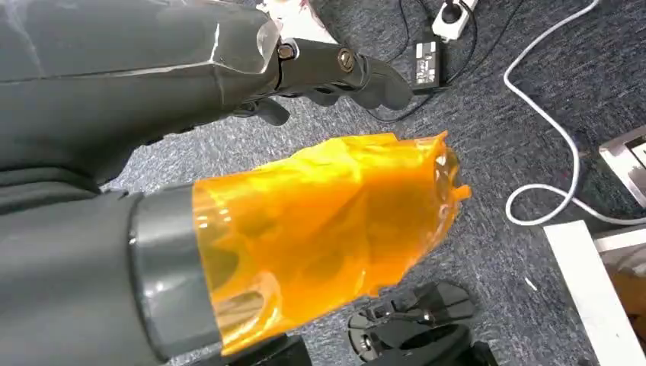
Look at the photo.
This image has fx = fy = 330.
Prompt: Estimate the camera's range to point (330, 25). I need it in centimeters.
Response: 79.4 centimeters

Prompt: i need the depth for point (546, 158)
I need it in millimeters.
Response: 566 millimeters

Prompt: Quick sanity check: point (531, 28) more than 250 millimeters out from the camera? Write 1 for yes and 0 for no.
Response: 1

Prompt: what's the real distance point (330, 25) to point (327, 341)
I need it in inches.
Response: 28.7 inches

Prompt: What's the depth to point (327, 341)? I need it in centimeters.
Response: 68.8 centimeters

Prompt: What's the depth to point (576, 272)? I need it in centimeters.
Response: 47.9 centimeters

